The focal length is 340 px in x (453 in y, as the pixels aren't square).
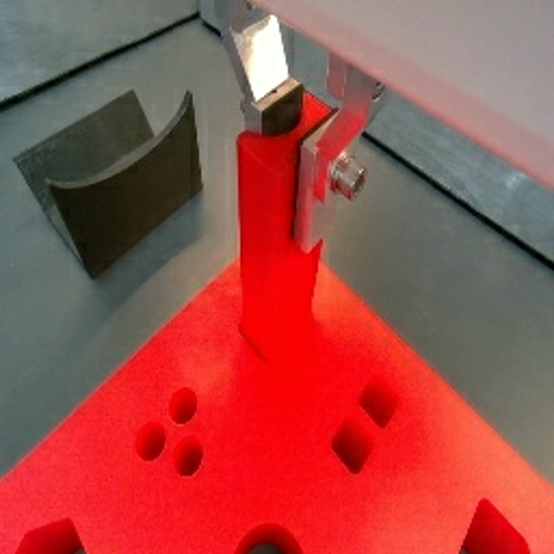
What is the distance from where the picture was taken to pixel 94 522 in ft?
0.509

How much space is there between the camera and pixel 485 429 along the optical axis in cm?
18.3

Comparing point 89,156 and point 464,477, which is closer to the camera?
point 464,477

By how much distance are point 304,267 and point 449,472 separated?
0.354 feet

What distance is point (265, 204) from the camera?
0.142m

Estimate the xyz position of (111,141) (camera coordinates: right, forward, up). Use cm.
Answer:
(-15.4, 32.5, 10.0)

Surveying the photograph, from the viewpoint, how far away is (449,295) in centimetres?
28.2

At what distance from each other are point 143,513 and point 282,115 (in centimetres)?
14.8

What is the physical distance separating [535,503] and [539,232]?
20.8cm

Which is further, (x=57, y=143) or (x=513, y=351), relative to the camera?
(x=57, y=143)

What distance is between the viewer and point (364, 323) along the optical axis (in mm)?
211

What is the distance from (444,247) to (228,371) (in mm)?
221

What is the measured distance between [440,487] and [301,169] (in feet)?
0.446

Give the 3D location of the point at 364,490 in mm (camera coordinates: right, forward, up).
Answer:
(46, 165, -78)

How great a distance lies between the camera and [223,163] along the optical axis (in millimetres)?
346

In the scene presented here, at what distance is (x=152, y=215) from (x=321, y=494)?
217mm

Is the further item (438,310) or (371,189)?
(371,189)

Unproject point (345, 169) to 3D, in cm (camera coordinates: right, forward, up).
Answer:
(2.7, 12.2, 3.0)

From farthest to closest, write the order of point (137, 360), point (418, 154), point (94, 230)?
point (418, 154) → point (94, 230) → point (137, 360)

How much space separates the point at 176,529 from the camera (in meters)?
0.154

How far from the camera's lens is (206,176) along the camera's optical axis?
33.5cm

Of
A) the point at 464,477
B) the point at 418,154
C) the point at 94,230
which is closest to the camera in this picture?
the point at 464,477

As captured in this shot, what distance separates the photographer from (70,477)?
165mm
